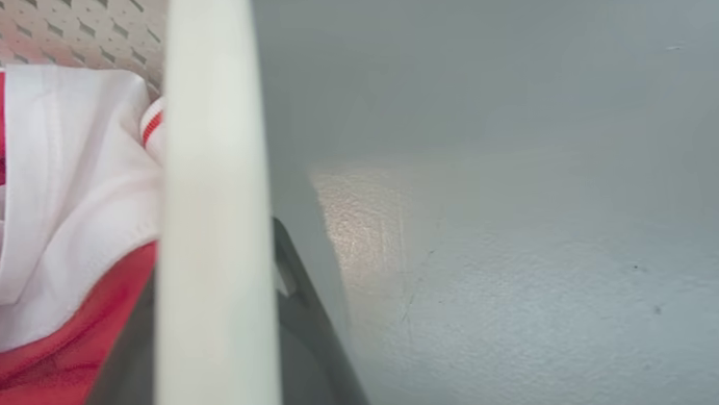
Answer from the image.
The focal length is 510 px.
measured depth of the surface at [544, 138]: 211 mm
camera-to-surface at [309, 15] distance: 227 mm
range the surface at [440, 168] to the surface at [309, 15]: 88 mm
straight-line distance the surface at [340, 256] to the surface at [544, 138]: 88 mm
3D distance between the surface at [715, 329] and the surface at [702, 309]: 7 mm
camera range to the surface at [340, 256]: 202 mm
